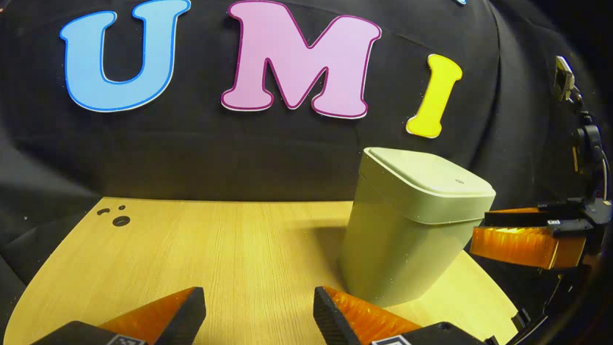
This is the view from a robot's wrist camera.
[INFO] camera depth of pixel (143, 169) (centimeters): 48.5
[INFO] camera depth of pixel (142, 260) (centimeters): 37.1
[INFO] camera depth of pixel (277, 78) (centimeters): 45.9
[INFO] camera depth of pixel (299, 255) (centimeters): 49.8
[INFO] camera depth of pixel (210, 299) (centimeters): 33.3
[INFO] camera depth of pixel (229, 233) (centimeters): 52.8
